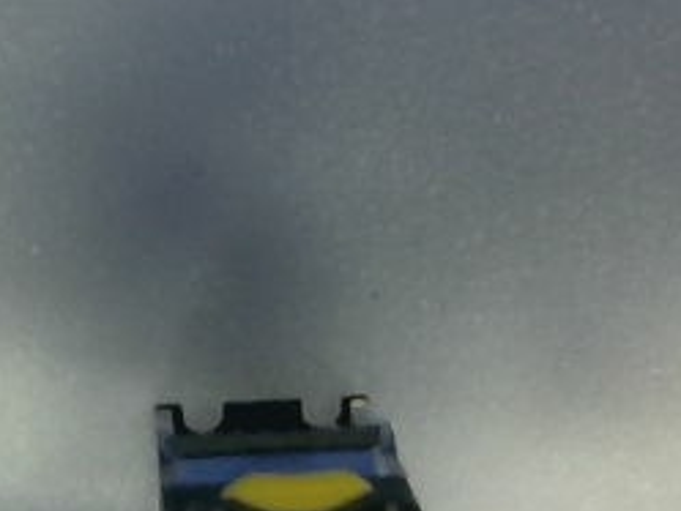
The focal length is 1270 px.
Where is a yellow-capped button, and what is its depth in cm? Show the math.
Pixel: (324, 493)
Edges: (225, 498), (370, 492)
Span in the image = √((370 - 225)² + (498 - 492)²) = 145 px
Real span ≈ 1.5 cm
Distance from the camera = focal length × real span / span in the image = 1270 × 1.5 / 145 = 13.1 cm
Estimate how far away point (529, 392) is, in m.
0.174
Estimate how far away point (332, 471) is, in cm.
14.3
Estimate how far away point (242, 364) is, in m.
0.170
